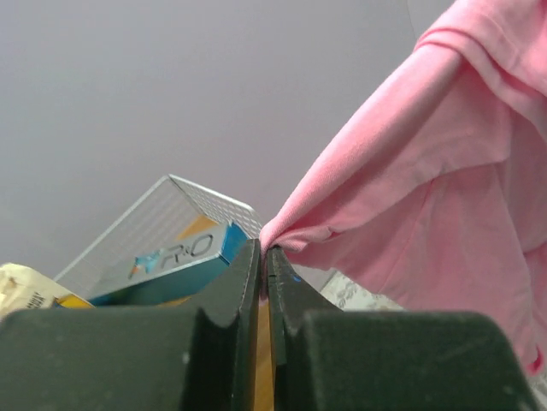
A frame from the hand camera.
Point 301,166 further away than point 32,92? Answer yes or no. Yes.
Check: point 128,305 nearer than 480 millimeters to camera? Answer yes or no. Yes.
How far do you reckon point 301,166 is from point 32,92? 453 millimeters.
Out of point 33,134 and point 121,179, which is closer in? Point 33,134.
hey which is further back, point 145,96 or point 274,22 Point 274,22.
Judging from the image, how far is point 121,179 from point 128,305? 205 millimeters.
